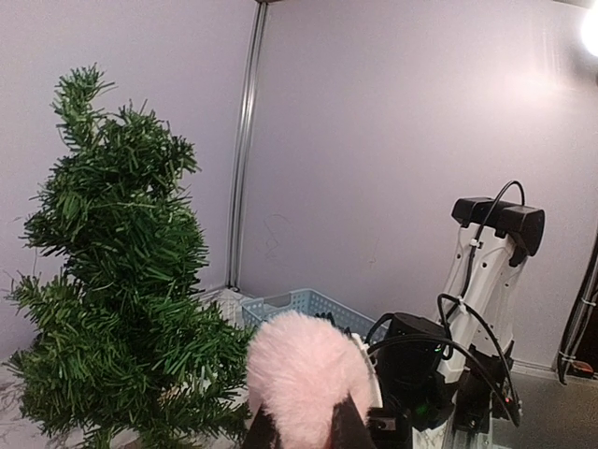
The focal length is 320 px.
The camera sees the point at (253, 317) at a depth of 0.65 m.
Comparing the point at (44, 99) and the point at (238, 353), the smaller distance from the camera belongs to the point at (238, 353).
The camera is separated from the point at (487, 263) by 0.31 m.
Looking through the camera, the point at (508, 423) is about 0.42 m away.
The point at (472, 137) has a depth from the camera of 0.65 m.
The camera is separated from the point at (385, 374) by 0.27 m.
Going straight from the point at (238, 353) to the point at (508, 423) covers 0.53 m.
